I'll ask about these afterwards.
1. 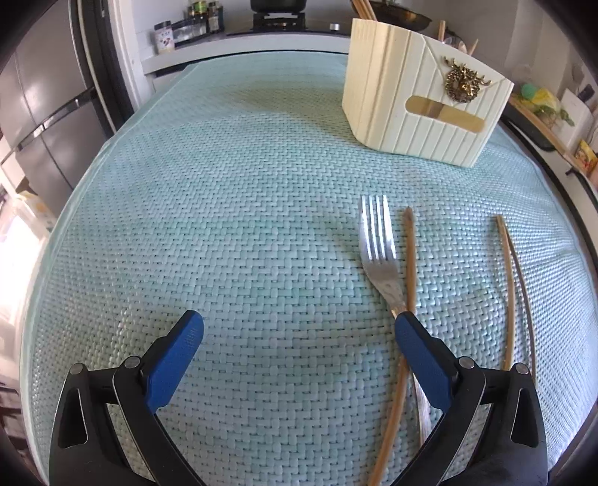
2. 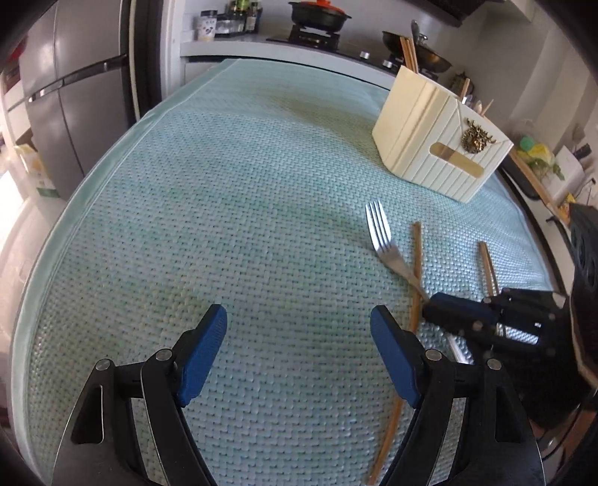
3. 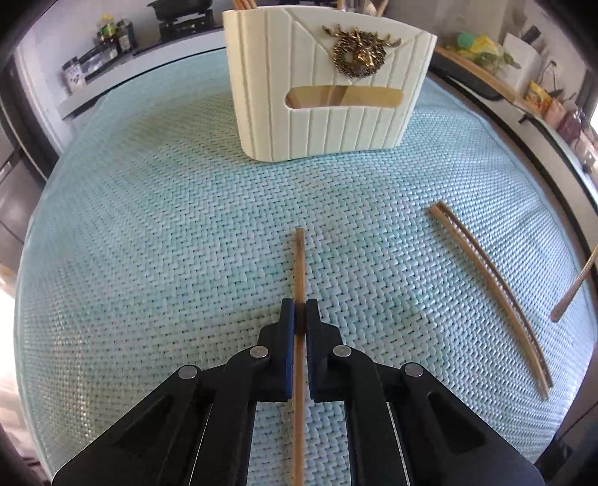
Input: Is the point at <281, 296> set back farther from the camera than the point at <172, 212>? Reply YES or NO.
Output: NO
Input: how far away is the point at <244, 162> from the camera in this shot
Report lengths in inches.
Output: 7.2in
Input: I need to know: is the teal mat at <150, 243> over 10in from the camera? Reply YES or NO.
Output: NO
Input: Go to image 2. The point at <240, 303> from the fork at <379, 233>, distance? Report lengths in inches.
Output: 5.1in
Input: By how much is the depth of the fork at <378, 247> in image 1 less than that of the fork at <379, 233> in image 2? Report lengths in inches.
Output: 2.0in
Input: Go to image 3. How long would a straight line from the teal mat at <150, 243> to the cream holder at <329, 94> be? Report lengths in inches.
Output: 6.5in
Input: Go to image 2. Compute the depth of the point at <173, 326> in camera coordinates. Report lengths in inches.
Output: 4.6in
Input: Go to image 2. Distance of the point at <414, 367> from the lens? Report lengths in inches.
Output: 2.6in
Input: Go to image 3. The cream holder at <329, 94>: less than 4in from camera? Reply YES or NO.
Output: NO
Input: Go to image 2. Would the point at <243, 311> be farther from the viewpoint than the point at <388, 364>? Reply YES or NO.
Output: YES
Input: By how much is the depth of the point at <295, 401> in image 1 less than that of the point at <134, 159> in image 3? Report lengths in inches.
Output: 3.7in
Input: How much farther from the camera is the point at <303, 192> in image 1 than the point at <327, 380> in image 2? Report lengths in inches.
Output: 1.9in
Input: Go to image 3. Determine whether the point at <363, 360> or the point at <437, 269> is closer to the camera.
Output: the point at <363, 360>
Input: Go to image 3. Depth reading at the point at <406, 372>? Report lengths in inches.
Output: 2.5in
